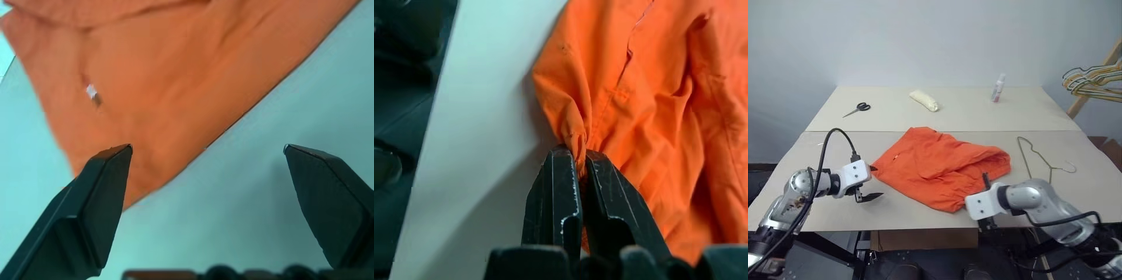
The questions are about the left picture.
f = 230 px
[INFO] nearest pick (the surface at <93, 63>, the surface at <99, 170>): surface at <99, 170>
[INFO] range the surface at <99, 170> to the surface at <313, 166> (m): 0.073
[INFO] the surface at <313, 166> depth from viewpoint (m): 0.081
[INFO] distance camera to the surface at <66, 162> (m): 0.186
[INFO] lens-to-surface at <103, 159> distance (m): 0.077
